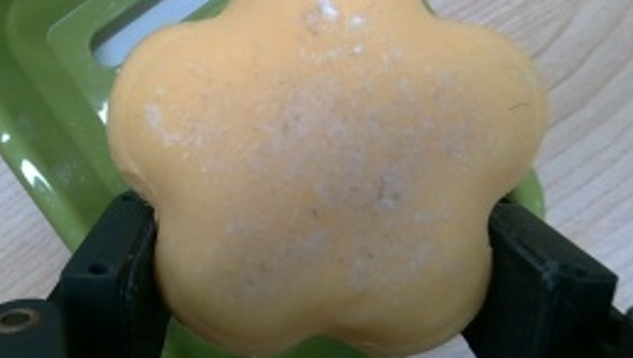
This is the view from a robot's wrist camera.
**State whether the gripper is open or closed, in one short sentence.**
The gripper is open, with its jaws spread wide on either side of an object.

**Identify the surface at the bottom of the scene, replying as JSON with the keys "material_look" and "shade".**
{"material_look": "wood grain", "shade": "light"}

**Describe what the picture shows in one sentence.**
A yellow-orange, flower-shaped object with whitish specks sits between two black gripper jaws, above a green tray on a light wood-grain surface.

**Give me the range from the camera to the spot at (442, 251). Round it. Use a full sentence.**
The spot at (442, 251) is at a depth of 8 centimeters.

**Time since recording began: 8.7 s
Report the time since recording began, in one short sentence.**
It has been 8.7 s since recording began.

